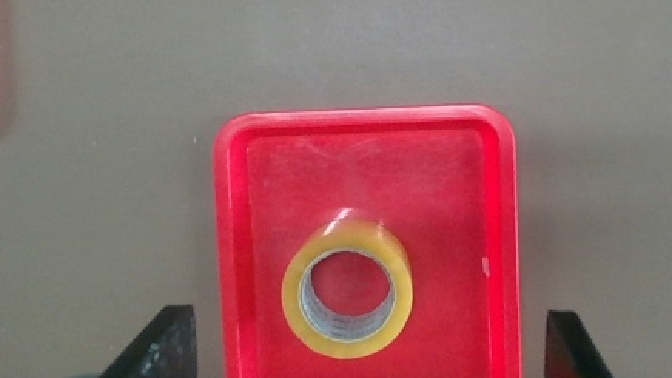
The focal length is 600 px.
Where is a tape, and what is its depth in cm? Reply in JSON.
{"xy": [335, 335], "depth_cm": 51.8}
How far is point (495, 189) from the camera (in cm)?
54.7
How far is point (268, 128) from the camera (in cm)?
53.5
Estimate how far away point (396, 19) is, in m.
0.552
